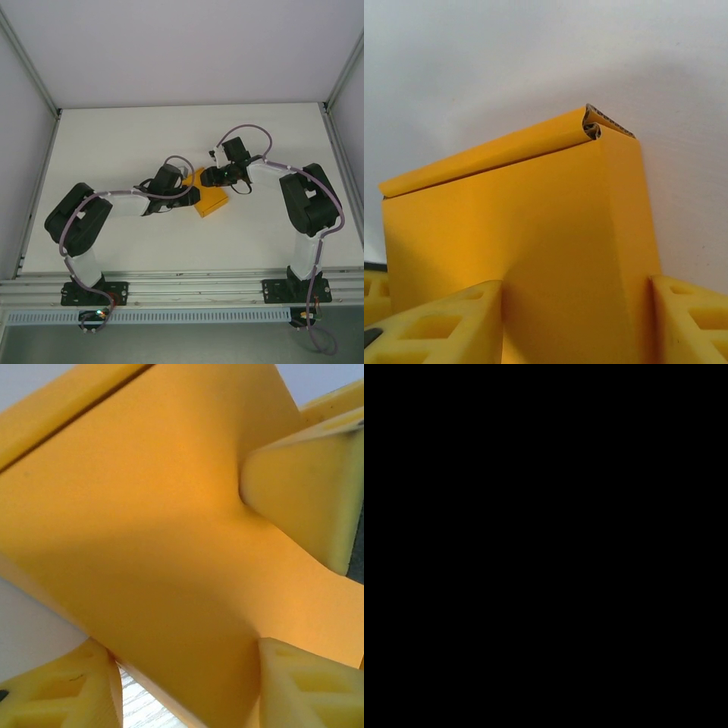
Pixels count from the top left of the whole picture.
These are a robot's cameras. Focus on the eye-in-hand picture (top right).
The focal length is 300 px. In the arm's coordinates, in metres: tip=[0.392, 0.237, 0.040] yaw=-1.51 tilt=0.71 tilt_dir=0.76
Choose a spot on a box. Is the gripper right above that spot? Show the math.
Box: pixel (515, 212)
Spot straight below the gripper: (573, 293)
Offset right in the image ~ -0.012 m
Offset up in the image ~ 0.026 m
Image right, in the arm's axes = (cos(yaw), sin(yaw)) = (cos(-1.51), sin(-1.51)) = (0.061, -0.998)
Image up, in the arm's axes = (-sin(yaw), cos(yaw)) = (0.998, 0.061)
Move = offset right * image right + offset up * image up = -0.012 * (0.061, -0.998) + 0.026 * (0.998, 0.061) = (0.025, 0.014) m
Goal = tip + move = (0.392, 0.237) + (0.025, 0.014) = (0.417, 0.251) m
Length of the move = sqrt(0.025**2 + 0.014**2) = 0.029 m
Lined up (within 0.02 m)? 0.029 >= 0.02, so no
